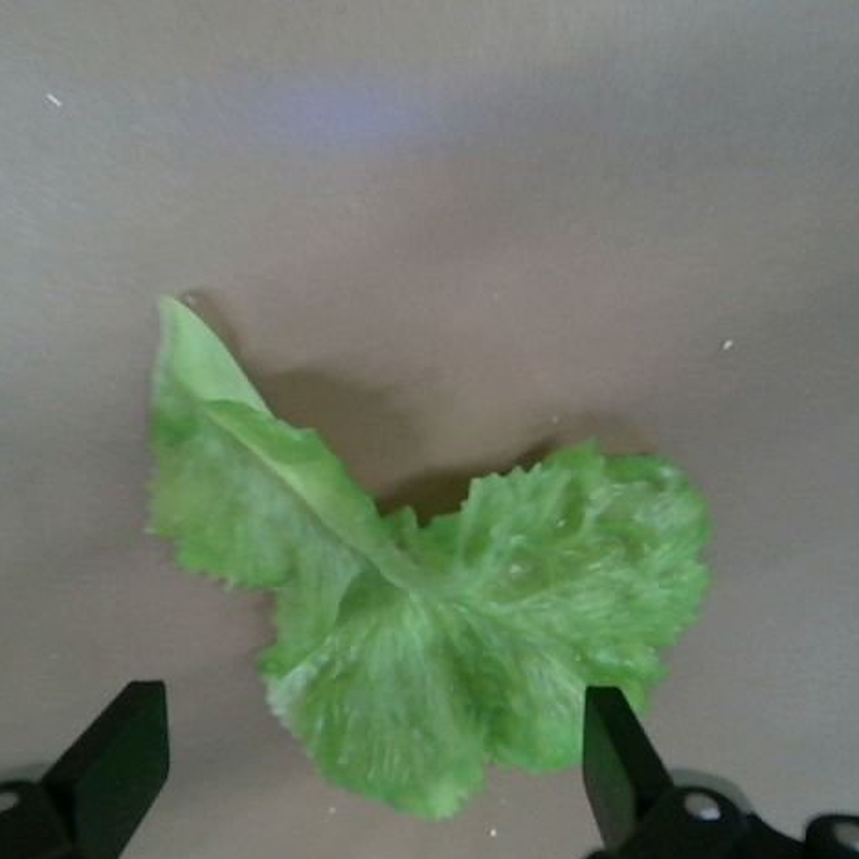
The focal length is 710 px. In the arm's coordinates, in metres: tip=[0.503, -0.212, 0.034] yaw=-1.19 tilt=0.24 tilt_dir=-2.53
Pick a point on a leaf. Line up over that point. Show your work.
Leaf: pixel (424, 604)
Going straight down, the gripper lands at: (381, 632)
Gap right in the picture ≈ 0.011 m
Gap up in the picture ≈ 0.006 m
Picture right, in the arm's axes = (cos(yaw), sin(yaw)) = (cos(-1.19), sin(-1.19)) = (0.372, -0.928)
Picture up, in the arm's axes = (-sin(yaw), cos(yaw)) = (0.928, 0.372)
Move = gap right * picture right + gap up * picture up = 0.011 * (0.372, -0.928) + 0.006 * (0.928, 0.372) = (0.010, -0.008) m
Goal = tip + move = (0.503, -0.212) + (0.010, -0.008) = (0.513, -0.220) m
Length of the move = sqrt(0.010^2 + (-0.008)^2) = 0.013 m
Lined up already (within 0.02 m)? 0.013 < 0.02, so yes
